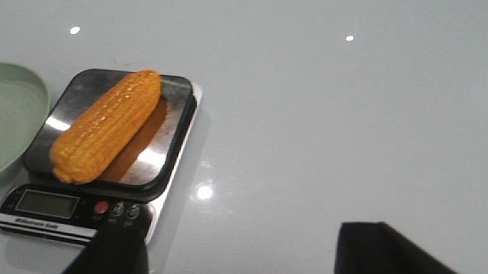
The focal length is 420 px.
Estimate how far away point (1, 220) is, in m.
0.365
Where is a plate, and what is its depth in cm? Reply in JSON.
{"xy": [7, 101], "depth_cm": 48.4}
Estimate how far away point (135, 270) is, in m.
0.095
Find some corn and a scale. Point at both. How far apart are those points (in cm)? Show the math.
Corn: pixel (86, 148), depth ≈ 34.1 cm
Scale: pixel (46, 209), depth ≈ 36.8 cm
Gap in the image plane ≈ 7.0 cm
Depth gap = 36.8 - 34.1 = 2.7 cm
Straight-line distance = √(gap in the image plane² + depth gap²) = √(7.0² + 2.7²) = 7.5 cm
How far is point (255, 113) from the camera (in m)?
0.449
